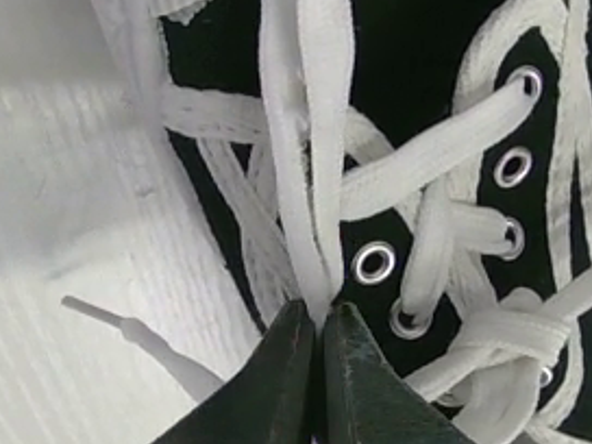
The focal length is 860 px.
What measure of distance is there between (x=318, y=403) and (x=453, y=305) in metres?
0.072

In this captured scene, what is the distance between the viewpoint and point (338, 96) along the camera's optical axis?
0.128m

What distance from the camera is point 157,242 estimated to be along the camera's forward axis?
19.7 centimetres

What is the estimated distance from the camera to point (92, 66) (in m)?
0.167

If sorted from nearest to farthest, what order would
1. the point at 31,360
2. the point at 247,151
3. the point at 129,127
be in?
the point at 247,151, the point at 129,127, the point at 31,360

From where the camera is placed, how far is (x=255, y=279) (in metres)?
0.164

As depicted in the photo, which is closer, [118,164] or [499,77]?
[499,77]

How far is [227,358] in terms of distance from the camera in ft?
0.745

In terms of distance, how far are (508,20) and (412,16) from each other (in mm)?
17

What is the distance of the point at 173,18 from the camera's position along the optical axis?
5.10 inches

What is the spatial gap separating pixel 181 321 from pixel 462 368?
81 mm

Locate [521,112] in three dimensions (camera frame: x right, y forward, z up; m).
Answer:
(0.040, 0.151, 0.020)

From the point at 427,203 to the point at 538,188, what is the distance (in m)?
0.031

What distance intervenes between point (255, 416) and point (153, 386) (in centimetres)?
13.5

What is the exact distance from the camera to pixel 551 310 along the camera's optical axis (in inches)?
6.26

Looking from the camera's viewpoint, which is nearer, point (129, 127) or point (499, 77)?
point (499, 77)

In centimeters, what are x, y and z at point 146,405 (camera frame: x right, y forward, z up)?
(-3.9, 22.6, -4.8)

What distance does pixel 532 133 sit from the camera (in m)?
0.160

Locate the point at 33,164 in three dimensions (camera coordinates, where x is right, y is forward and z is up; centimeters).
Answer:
(-5.3, 17.5, 1.2)

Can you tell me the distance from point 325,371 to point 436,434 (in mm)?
32

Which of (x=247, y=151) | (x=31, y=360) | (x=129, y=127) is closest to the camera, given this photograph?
(x=247, y=151)

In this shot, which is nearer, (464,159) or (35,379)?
(464,159)

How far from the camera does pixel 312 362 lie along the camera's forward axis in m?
0.121
